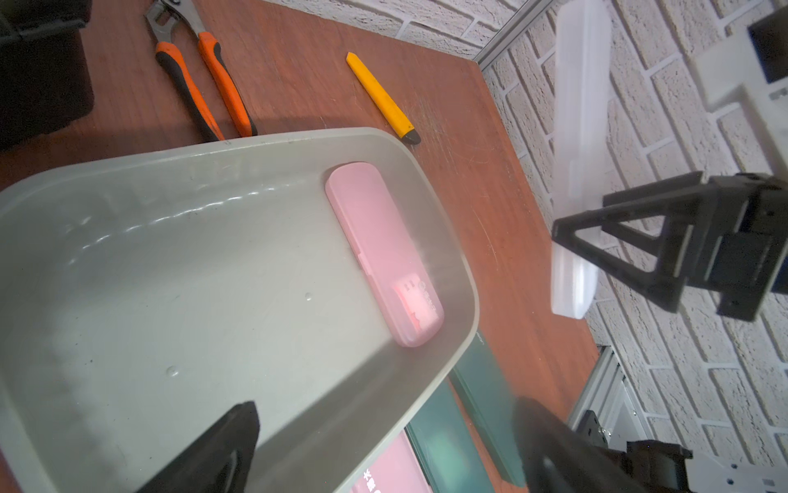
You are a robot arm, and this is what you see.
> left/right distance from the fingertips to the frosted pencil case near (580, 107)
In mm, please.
Right by 130mm.
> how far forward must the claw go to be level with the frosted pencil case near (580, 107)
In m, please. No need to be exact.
Roughly 0.15m.
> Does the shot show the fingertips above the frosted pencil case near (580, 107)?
No.
